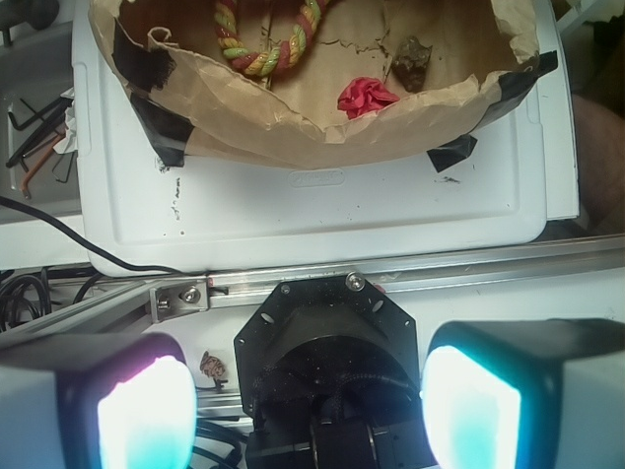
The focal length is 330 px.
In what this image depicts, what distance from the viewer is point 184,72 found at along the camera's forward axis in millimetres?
144

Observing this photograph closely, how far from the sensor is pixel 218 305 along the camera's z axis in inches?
11.70

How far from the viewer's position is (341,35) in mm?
288

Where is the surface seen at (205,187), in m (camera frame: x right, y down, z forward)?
(-0.099, -0.044, 0.297)

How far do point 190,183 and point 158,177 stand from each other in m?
0.032

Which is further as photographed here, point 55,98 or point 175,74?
point 55,98

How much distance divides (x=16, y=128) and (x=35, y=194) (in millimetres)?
93

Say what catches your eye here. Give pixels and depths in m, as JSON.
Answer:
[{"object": "red paper", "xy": [366, 98], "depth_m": 0.252}, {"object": "metal rail", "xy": [411, 274], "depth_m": 0.299}]

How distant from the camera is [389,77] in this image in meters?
0.291

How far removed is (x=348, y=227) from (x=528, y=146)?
18.5 centimetres

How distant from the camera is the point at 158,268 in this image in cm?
29.5

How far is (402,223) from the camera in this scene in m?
0.300

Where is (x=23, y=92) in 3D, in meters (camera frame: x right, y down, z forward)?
(-0.345, -0.172, 0.341)

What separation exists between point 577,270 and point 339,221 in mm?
236

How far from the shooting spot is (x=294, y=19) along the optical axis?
0.285 metres

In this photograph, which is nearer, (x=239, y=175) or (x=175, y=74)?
(x=175, y=74)

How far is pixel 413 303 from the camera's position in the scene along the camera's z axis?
29.9 cm
